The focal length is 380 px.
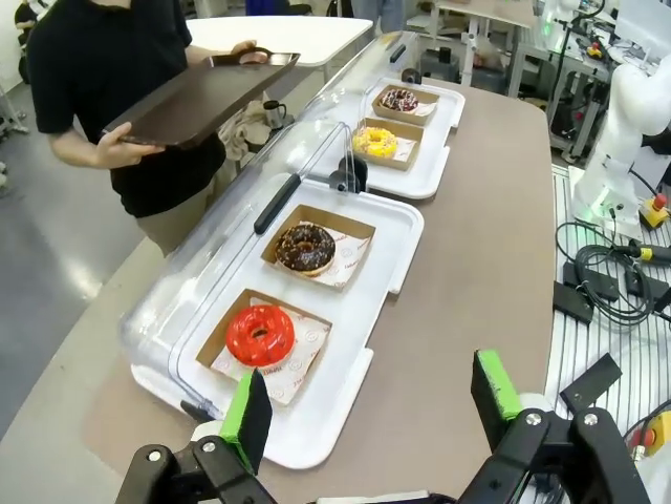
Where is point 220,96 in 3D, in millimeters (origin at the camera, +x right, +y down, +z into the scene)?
(-218, -310, 665)

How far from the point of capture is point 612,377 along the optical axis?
1.867 feet

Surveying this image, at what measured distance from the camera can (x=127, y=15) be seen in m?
0.583

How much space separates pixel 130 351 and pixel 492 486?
1.233 feet

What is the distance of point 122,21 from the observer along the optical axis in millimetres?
581

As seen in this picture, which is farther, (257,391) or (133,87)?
(133,87)

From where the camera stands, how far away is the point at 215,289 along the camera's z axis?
14.14 inches

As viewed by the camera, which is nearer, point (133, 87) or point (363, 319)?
point (363, 319)

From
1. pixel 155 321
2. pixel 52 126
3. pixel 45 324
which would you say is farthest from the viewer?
pixel 45 324

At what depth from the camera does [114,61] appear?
611 mm

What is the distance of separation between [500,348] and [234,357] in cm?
37.2

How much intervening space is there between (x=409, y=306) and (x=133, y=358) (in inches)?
14.88

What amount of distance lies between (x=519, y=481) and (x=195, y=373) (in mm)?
465

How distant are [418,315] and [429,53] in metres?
2.785

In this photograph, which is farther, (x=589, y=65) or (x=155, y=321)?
(x=589, y=65)

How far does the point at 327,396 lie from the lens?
0.459 m

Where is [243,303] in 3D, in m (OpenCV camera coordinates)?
(-0.128, 0.067, 0.528)

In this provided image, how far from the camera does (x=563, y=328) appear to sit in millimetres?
665

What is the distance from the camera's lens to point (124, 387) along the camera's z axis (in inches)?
18.37

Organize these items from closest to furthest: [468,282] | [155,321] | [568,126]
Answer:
[155,321], [468,282], [568,126]

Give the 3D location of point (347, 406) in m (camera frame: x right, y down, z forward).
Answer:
(0.016, 0.182, 0.438)

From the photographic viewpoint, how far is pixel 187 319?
342 mm

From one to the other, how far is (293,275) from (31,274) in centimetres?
205.5
